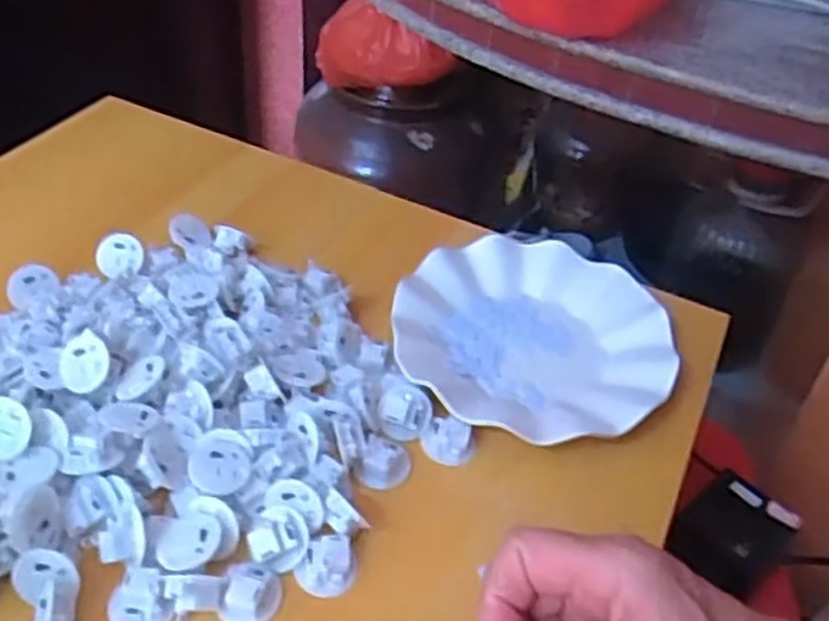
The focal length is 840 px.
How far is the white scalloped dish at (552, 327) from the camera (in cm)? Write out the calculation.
Opposite edges: (392, 339), (675, 339)
Physical size ≈ 19.3 cm
Size in pixels = 675 - 392 = 283 px
Depth = focal length × physical size / size in pixels = 840 × 19.3 / 283 = 57.3 cm
